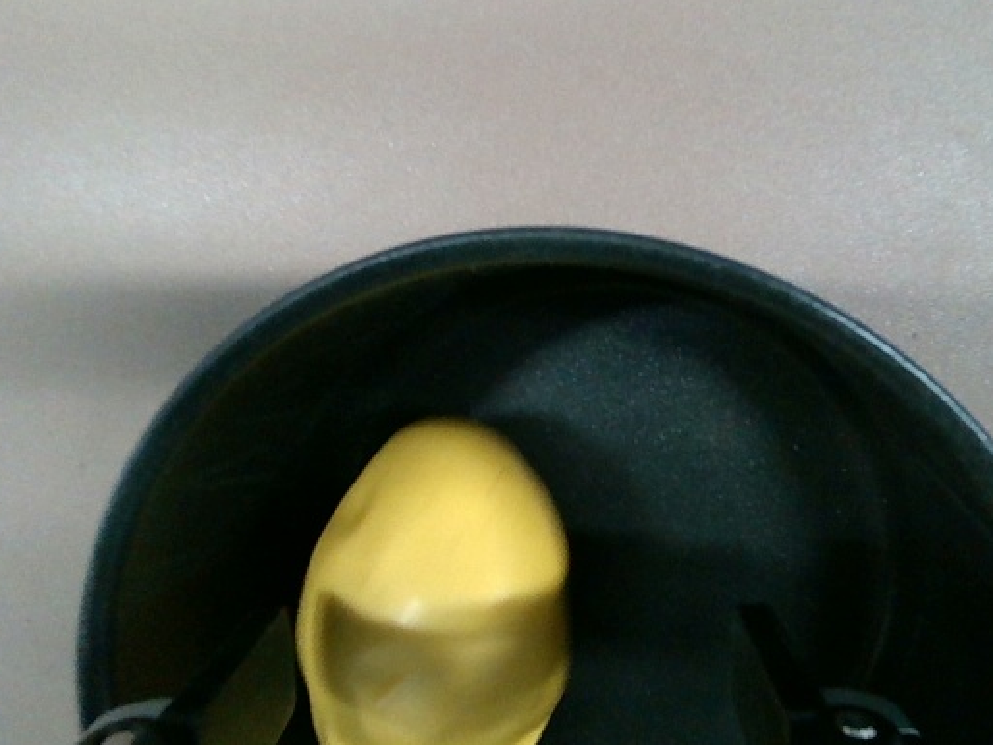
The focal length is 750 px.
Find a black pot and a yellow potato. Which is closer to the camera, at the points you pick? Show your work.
Black pot: at (735, 448), depth ≈ 19.0 cm
Yellow potato: at (430, 622), depth ≈ 14.6 cm
Compare the depths: 14.6 < 19.0
Closer: yellow potato
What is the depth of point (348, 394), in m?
0.192
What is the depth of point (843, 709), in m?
0.108
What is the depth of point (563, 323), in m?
0.192
